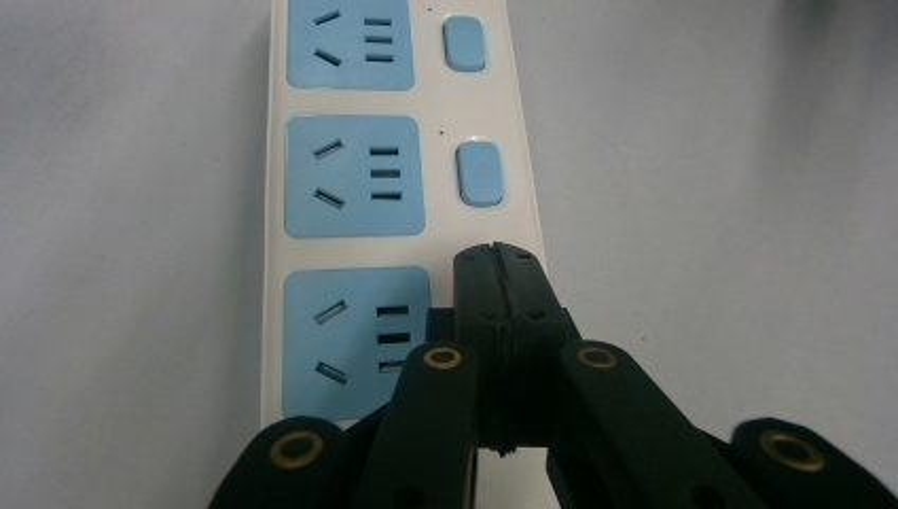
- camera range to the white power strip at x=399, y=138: 12.0 cm.
